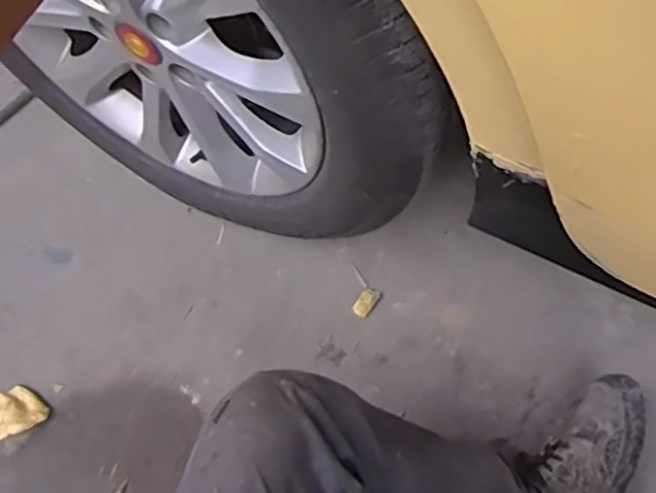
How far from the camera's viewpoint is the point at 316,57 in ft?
1.80

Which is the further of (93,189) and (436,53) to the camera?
(93,189)

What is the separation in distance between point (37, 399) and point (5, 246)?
23.6 cm

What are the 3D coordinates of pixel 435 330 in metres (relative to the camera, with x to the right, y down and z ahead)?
(0.144, 0.112, 0.898)

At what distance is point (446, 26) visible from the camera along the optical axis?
0.43 meters

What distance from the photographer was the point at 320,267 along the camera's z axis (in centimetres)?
93.4

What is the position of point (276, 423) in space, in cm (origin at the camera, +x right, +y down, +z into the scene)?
(-4.0, 13.8, 52.9)

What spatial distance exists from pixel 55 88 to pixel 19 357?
35.3 centimetres

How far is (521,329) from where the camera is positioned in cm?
89.2

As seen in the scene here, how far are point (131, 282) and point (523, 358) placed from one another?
0.54 meters

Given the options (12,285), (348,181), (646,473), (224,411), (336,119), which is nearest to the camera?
(224,411)

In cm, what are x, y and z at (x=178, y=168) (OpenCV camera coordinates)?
(-19.7, -10.3, 89.1)

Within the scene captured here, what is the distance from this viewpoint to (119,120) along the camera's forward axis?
883 mm

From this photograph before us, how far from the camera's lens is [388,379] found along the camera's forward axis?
87.5 cm

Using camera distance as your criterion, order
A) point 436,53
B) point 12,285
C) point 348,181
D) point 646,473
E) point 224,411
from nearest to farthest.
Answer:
point 436,53, point 224,411, point 348,181, point 646,473, point 12,285

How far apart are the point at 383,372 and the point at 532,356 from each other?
0.20 m

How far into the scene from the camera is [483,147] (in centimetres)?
51.8

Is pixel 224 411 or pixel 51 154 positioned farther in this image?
pixel 51 154

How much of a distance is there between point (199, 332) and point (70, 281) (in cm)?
19.8

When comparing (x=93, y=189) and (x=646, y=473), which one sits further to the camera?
(x=93, y=189)

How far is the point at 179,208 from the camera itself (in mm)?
972

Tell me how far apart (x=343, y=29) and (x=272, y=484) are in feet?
1.16

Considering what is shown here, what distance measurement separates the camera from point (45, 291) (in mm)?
935
